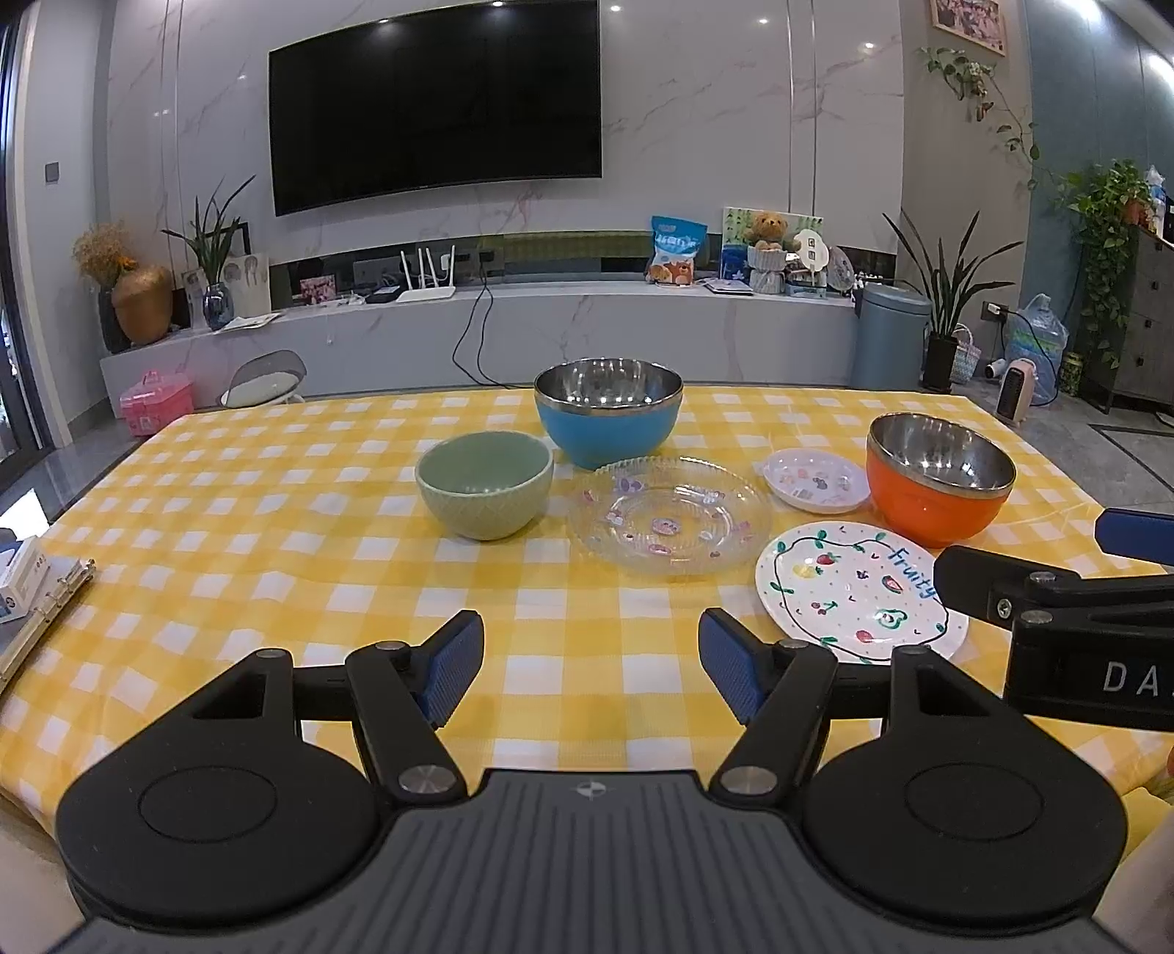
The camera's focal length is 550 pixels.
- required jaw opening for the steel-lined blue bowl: 12.0 cm
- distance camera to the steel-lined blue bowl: 40.0 cm
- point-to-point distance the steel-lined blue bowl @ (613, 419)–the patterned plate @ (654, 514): 7.6 cm
